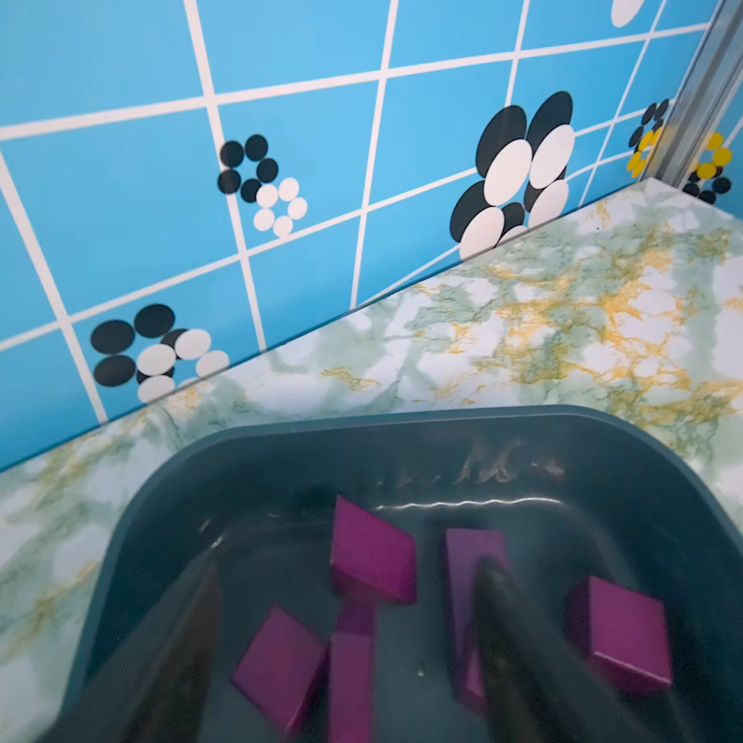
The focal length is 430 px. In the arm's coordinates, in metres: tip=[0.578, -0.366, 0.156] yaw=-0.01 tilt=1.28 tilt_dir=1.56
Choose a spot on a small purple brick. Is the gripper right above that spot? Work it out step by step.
Small purple brick: at (372, 548)
Where the gripper would land: (335, 683)
Gap right in the picture ~ 0.018 m
Gap up in the picture ~ 0.046 m
Picture right, in the arm's axes = (cos(yaw), sin(yaw)) = (cos(-0.01), sin(-0.01)) = (1.000, -0.010)
Picture up, in the arm's axes = (-sin(yaw), cos(yaw)) = (0.010, 1.000)
Move = gap right * picture right + gap up * picture up = 0.018 * (1.000, -0.010) + 0.046 * (0.010, 1.000) = (0.018, 0.046) m
Target = tip + move = (0.578, -0.366) + (0.018, 0.046) = (0.596, -0.320) m
Distance to move = sqrt(0.018**2 + 0.046**2) = 0.049 m
Lined up (within 0.02 m)? 0.049 >= 0.02, so no
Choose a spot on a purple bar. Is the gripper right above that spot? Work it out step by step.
Purple bar: at (471, 546)
Where the gripper would land: (335, 683)
Gap right in the picture ~ 0.066 m
Gap up in the picture ~ 0.052 m
Picture right, in the arm's axes = (cos(yaw), sin(yaw)) = (cos(-0.01), sin(-0.01)) = (1.000, -0.010)
Picture up, in the arm's axes = (-sin(yaw), cos(yaw)) = (0.010, 1.000)
Move = gap right * picture right + gap up * picture up = 0.066 * (1.000, -0.010) + 0.052 * (0.010, 1.000) = (0.067, 0.051) m
Target = tip + move = (0.578, -0.366) + (0.067, 0.051) = (0.645, -0.315) m
Distance to move = sqrt(0.067**2 + 0.051**2) = 0.084 m
Lined up (within 0.02 m)? 0.084 >= 0.02, so no
